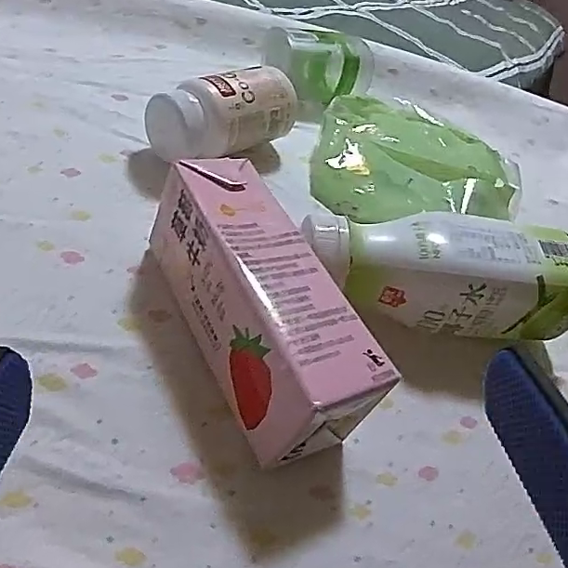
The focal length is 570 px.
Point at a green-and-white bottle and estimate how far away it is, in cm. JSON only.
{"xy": [460, 276], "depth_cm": 24.6}
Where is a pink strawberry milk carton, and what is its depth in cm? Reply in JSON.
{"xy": [270, 323], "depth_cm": 18.8}
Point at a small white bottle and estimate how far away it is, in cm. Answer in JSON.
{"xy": [223, 123], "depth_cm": 31.2}
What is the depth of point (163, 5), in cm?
45.7
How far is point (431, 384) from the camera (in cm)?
25.2
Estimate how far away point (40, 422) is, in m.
0.188
